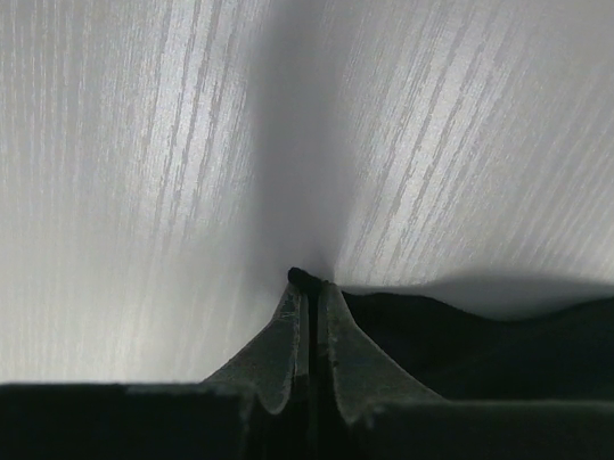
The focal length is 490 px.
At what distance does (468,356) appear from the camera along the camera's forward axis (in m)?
0.159

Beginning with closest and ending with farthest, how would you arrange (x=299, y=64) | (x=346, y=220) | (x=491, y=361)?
(x=299, y=64) < (x=346, y=220) < (x=491, y=361)

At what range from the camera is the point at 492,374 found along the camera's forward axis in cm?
16.1

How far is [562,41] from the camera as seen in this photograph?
0.113 meters

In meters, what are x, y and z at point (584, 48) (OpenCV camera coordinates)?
(0.065, -0.043, 0.113)

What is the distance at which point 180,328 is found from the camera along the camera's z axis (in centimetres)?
16.0

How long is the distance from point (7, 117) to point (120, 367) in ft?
0.292

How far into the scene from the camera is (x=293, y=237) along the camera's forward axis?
14.2 cm

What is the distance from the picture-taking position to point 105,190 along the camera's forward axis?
135 millimetres

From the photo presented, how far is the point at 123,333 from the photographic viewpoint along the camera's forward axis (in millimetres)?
161

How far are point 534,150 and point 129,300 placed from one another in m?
0.126

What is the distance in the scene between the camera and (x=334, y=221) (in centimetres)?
13.9

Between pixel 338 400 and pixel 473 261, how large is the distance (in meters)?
0.092

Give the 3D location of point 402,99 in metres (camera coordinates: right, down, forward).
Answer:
(0.023, -0.032, 0.120)

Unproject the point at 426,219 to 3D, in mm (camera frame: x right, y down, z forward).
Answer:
(34, -3, 138)

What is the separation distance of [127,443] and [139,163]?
108 millimetres

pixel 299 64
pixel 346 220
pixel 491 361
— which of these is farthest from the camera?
pixel 491 361

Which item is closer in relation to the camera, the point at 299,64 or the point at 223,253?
the point at 299,64

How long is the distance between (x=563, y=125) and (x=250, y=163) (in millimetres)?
81

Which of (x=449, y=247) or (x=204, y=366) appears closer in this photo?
(x=449, y=247)

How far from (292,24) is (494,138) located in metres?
0.058

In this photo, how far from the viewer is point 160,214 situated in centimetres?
13.8

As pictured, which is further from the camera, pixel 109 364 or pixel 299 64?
pixel 109 364
